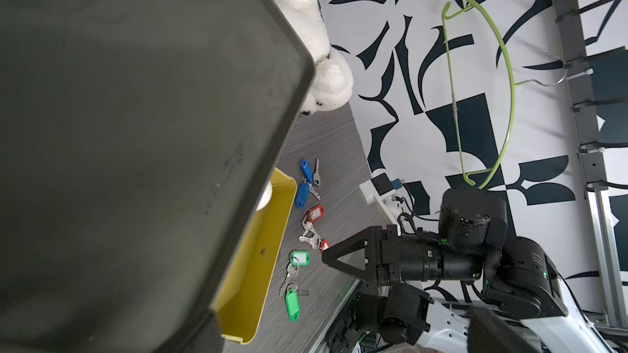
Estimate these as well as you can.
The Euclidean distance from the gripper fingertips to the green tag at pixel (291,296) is 36.5 cm.
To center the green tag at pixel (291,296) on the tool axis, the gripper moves 7.8 cm left and 26.8 cm down.
